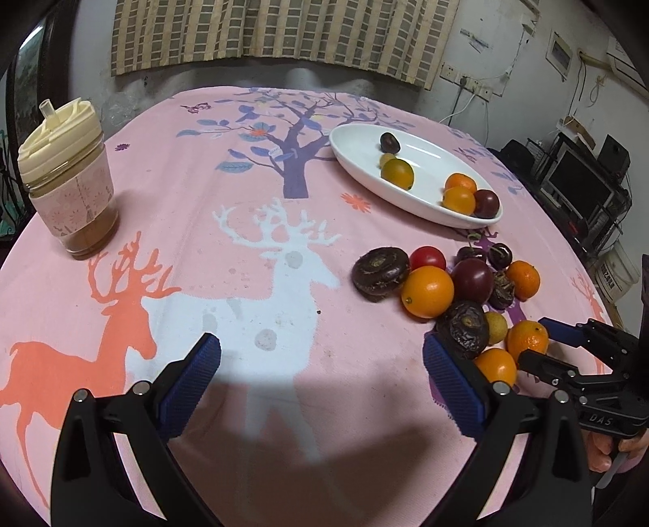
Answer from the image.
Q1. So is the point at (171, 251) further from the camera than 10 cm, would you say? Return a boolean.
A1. True

